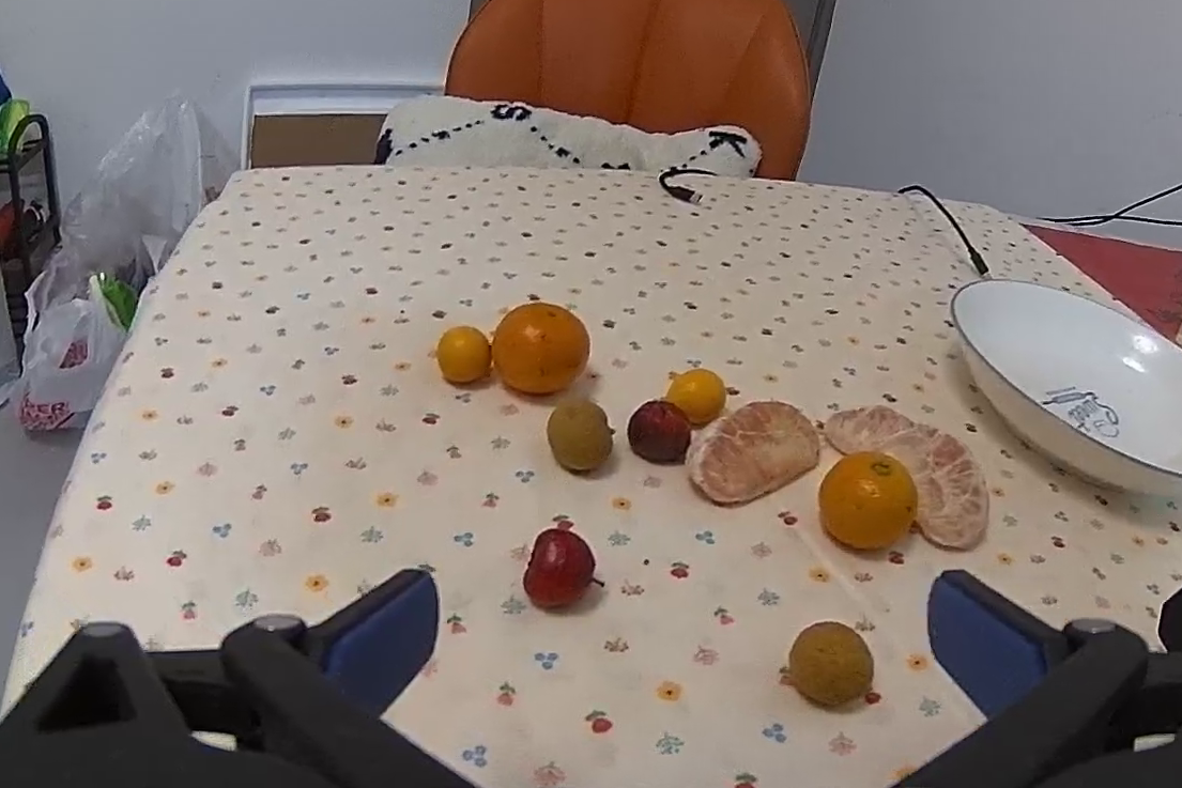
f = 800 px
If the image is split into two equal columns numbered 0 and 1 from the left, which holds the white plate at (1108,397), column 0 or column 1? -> column 1
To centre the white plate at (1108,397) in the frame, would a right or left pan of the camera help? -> right
